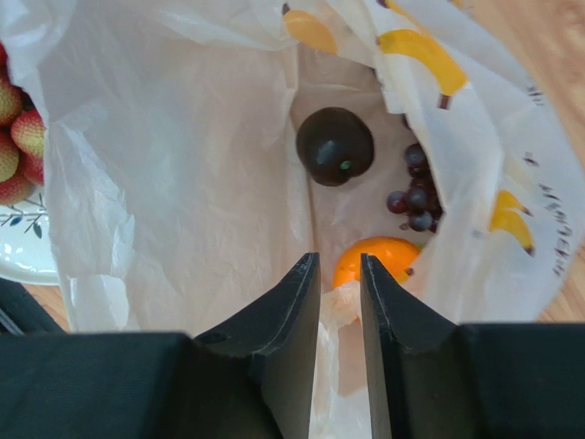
**If the camera's view of one object were obstructed by the other after lining them up, which would be getting obstructed, the yellow banana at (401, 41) or the dark round fruit at (334, 141)?**
The dark round fruit

**Is more or less of the yellow banana found on the photo's left half than on its right half?**
Less

**If a point cloud filter discards everything nearer than a cutoff distance, which of the yellow banana or the dark round fruit at (334, 141) could survive while the other is cut?**
The dark round fruit

**Tapping the yellow banana on its left edge sends it which way, toward the centre or away from the centre of the image?**
Away from the centre

